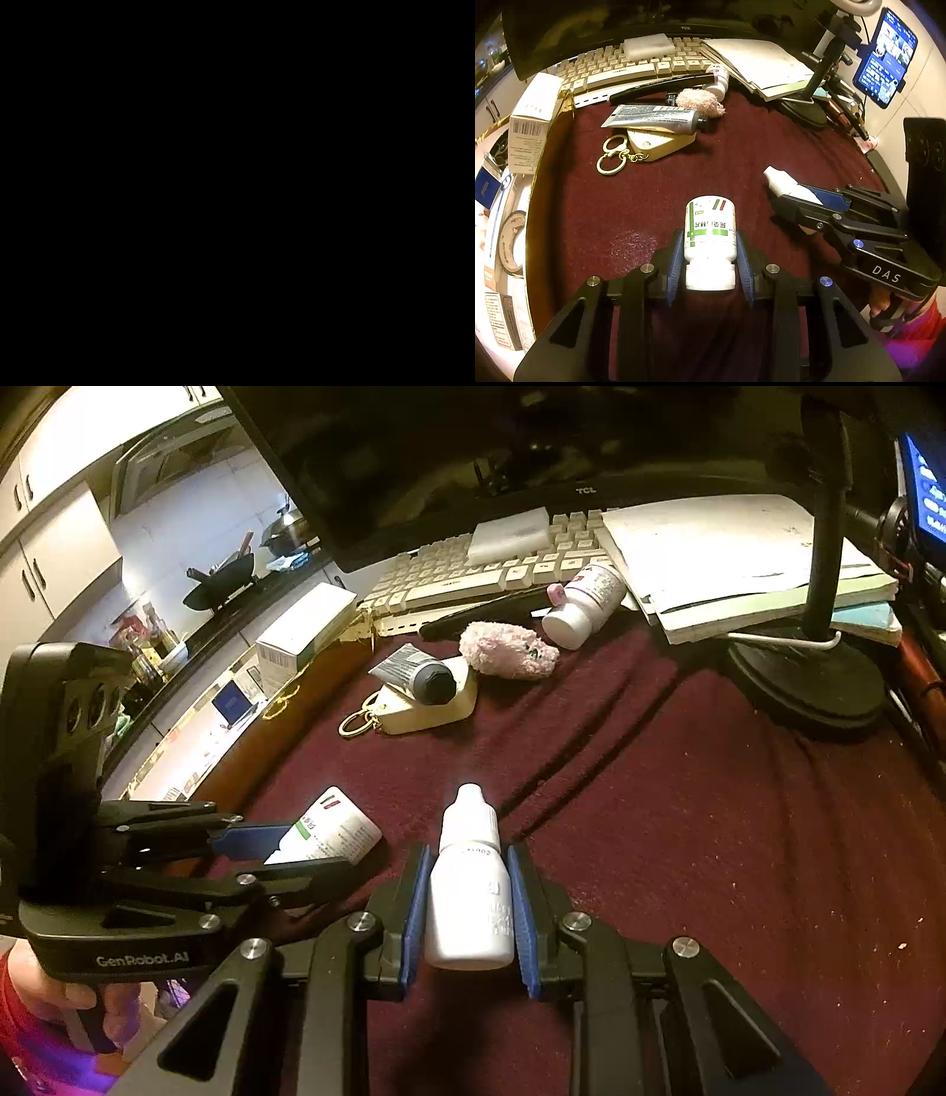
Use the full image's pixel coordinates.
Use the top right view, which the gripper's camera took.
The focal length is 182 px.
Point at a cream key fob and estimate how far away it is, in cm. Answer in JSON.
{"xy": [657, 144], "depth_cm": 14.8}
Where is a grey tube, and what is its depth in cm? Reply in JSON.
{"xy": [654, 115], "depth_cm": 14.4}
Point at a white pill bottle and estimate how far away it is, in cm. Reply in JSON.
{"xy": [710, 235], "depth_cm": 10.0}
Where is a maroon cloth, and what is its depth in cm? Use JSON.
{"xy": [657, 188], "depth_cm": 14.7}
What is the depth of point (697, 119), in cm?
14.3
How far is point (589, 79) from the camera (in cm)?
18.3
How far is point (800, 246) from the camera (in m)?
0.139
